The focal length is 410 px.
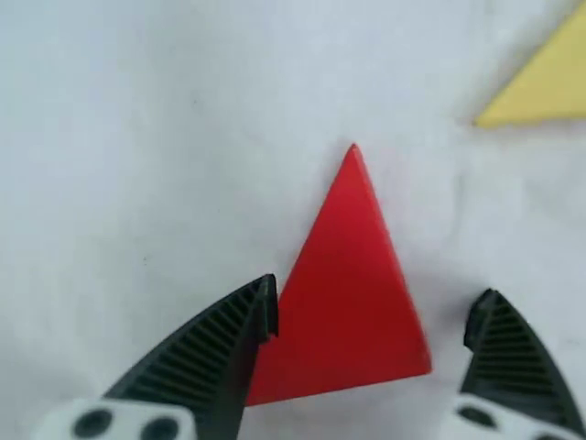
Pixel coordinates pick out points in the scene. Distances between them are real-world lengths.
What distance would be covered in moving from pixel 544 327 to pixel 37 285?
18.6 cm

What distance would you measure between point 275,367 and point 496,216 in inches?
3.30

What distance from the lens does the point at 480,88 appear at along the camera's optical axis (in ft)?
0.36

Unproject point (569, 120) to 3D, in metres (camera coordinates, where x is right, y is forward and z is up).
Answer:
(0.067, 0.104, 0.025)

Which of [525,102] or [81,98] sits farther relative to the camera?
[81,98]

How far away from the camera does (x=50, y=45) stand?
15.4cm

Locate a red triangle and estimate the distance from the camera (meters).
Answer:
(348, 293), 0.127 meters

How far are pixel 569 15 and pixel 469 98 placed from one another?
0.03m

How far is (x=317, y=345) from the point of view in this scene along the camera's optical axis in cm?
13.2

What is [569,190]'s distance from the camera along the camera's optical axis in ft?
0.35

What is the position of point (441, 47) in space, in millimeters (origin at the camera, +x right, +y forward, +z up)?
(37, 111, 46)

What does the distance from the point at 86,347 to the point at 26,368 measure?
0.131 ft

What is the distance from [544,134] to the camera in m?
0.11

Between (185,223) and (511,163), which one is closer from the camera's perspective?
(511,163)

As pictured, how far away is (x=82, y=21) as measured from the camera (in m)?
0.15

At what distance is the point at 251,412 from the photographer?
14.6cm

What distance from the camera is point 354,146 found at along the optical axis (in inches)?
4.78
